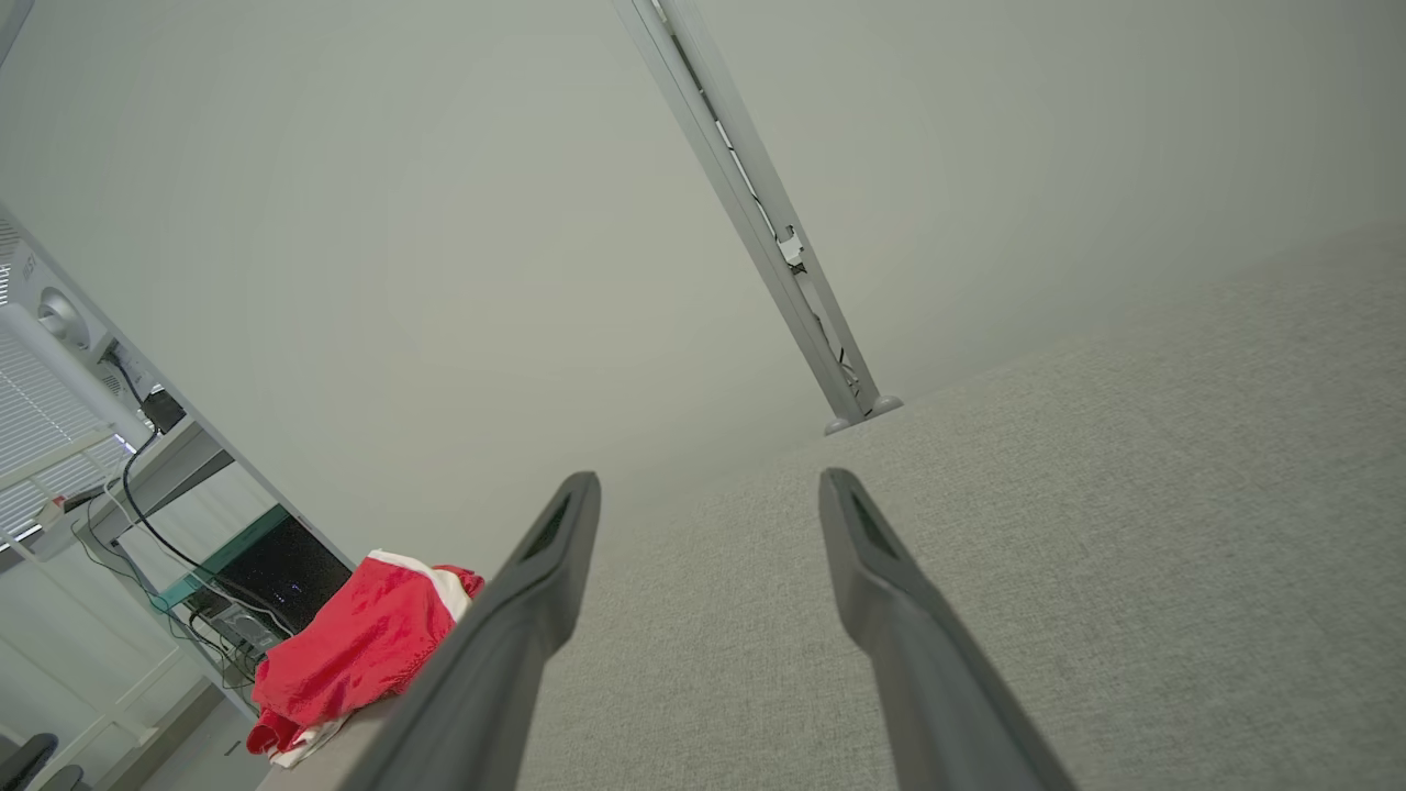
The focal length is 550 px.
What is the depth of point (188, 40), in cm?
63.7
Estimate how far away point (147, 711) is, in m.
1.840
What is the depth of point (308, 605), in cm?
158.1
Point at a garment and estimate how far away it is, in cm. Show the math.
Position in the image: (357, 648)
Edges: (251, 752), (445, 564)
Apparent span = √((445 - 251)² + (752 - 564)²) = 270 px
Actual span ≈ 23.5 cm
Distance = focal length × actual span / apparent span = 550 × 23.5 / 270 = 47.9 cm
